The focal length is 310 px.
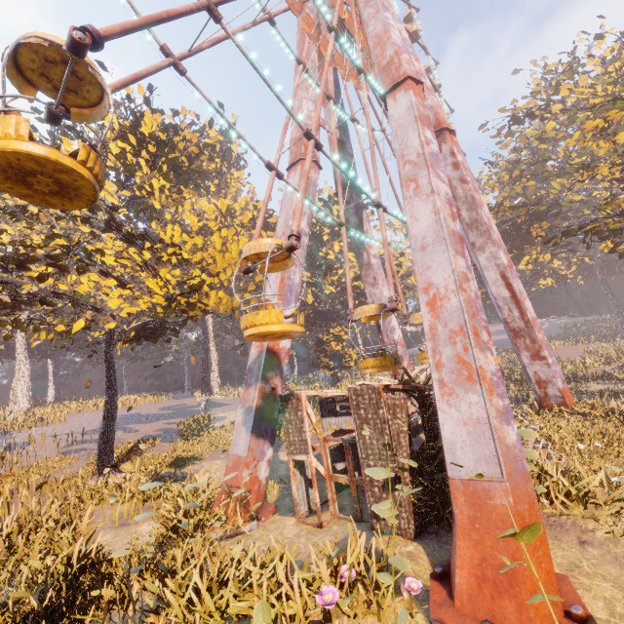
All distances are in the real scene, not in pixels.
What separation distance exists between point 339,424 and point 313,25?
69.0ft

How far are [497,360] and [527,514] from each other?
9.93 ft

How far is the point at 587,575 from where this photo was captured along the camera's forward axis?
6.14 metres

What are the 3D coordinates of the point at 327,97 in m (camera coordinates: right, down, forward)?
(0.81, -11.57, 16.80)

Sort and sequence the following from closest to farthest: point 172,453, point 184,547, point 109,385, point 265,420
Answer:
point 184,547 < point 265,420 < point 109,385 < point 172,453

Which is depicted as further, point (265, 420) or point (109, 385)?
point (109, 385)

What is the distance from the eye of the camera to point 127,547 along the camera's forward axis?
380 inches

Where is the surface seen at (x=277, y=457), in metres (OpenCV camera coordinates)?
(-1.85, 7.77, 16.64)

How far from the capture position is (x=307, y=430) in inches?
394

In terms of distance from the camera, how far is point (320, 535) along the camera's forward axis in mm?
9000

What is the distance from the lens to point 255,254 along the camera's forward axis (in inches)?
359

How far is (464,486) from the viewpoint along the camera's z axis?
631cm

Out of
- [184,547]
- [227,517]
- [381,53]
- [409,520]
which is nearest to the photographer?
[409,520]

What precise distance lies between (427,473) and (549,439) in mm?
8394

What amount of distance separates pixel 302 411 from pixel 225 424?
16695mm

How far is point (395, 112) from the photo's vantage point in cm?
1221

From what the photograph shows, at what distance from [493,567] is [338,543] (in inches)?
139

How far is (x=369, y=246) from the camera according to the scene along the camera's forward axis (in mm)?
20016

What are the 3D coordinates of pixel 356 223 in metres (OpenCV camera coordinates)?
(2.83, -5.62, 19.88)

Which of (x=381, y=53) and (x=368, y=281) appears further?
(x=368, y=281)

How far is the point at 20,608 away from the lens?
680 centimetres

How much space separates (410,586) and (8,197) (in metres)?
22.2
